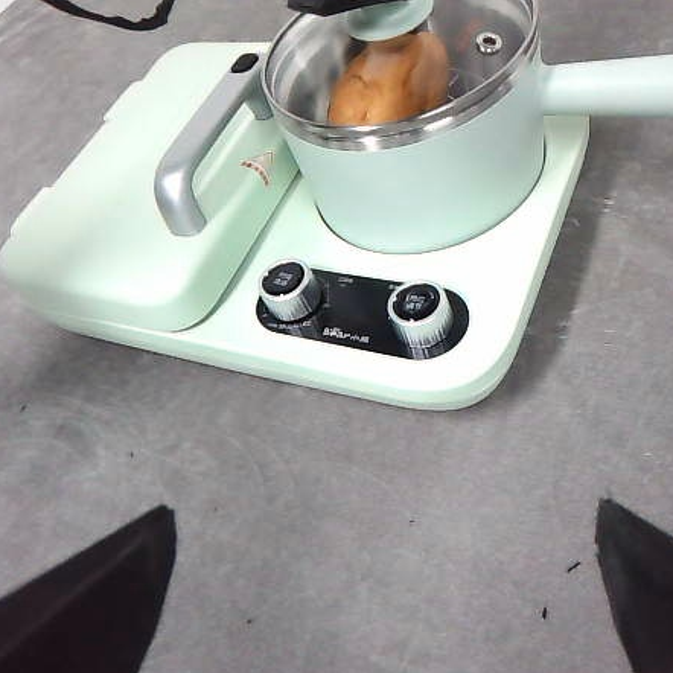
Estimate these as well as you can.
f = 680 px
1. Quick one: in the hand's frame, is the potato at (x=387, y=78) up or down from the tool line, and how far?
up 8.0 cm
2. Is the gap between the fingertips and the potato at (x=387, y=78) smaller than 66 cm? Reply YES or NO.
YES
